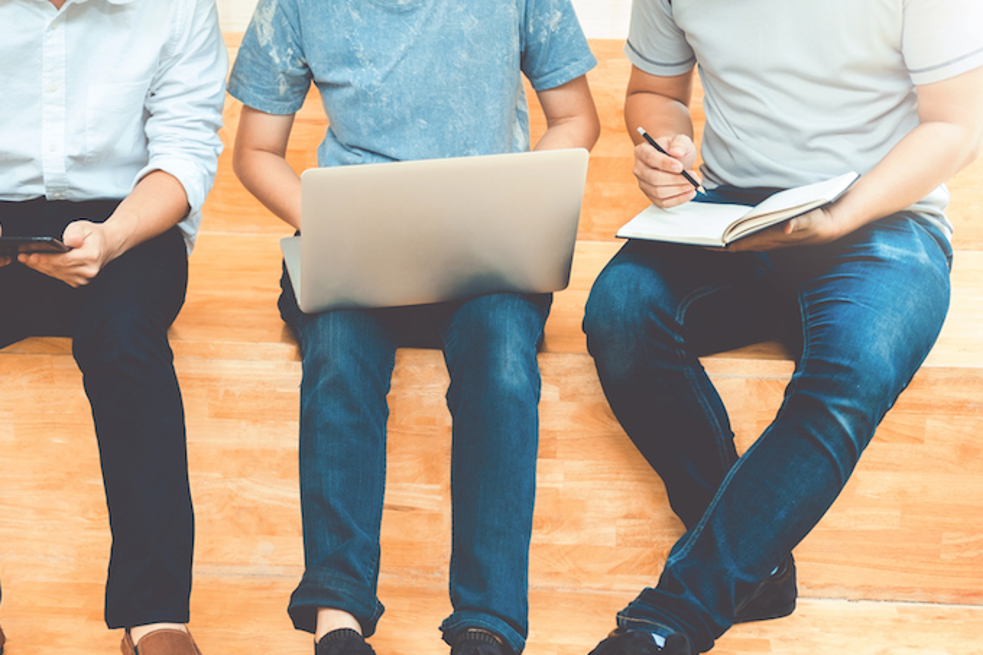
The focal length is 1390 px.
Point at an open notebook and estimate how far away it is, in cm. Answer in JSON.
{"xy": [729, 214], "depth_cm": 188.0}
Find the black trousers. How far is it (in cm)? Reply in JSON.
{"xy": [113, 388], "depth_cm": 179.9}
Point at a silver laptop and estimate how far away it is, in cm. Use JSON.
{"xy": [435, 229], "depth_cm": 173.5}
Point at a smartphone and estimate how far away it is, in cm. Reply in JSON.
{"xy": [7, 245], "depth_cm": 175.2}
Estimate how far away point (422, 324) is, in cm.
197.6
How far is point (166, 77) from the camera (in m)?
1.999
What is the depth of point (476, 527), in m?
1.742
